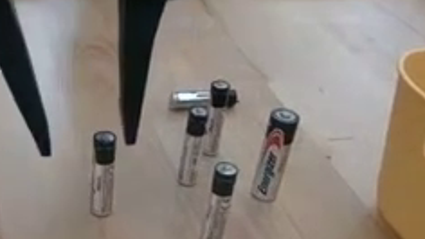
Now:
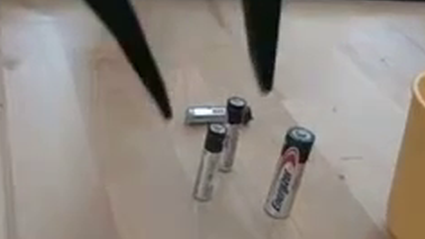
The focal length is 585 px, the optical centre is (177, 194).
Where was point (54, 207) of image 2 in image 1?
[37, 198]
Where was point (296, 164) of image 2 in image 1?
[281, 146]
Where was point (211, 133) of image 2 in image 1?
[192, 117]
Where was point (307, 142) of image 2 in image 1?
[291, 124]
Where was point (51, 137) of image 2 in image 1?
hidden
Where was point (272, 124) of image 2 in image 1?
[258, 106]
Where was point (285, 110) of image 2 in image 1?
[271, 92]
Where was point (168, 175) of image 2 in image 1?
[153, 162]
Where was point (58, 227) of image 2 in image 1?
[41, 218]
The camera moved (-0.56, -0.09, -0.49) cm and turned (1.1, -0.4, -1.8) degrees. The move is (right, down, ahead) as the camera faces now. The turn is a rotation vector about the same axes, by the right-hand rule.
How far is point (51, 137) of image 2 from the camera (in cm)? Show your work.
In image 1: hidden, so can't triangulate
Depth by eye ~ 33.8 cm
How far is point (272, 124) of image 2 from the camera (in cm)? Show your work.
In image 1: (258, 106)
Lens distortion: small
Without the rotation = (258, 106) rotated by (-1.1, 0.4, 1.8) degrees = (264, 120)
Shift in x = 264 - 272 = -8 px, too small to triangulate
Depth by eye ~ 38.4 cm
